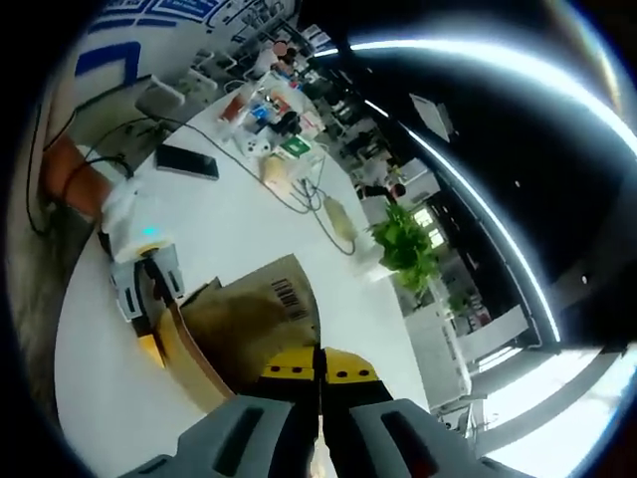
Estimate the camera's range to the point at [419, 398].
26.2 inches.
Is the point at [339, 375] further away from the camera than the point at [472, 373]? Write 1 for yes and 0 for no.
0
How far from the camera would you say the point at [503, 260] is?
144.8 inches.
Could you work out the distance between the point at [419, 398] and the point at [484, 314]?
211.2 inches.
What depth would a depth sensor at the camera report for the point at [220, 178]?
17.5 inches.
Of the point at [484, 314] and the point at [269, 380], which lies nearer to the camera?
The point at [269, 380].
